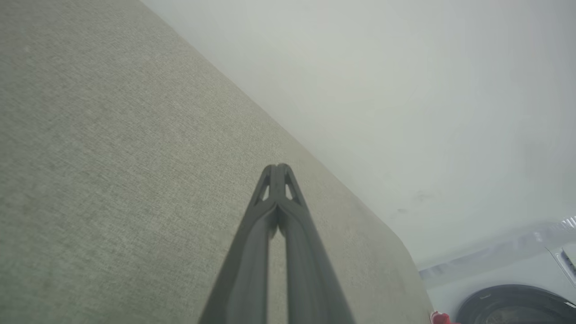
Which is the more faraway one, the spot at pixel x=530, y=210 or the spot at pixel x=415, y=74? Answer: the spot at pixel x=530, y=210
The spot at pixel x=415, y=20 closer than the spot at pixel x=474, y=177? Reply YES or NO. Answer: YES
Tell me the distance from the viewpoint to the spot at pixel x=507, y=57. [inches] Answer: 21.6 in
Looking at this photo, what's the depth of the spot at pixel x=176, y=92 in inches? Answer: 10.5 in
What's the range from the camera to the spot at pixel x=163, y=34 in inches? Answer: 13.0 in
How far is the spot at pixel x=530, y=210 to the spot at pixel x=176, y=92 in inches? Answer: 49.8 in
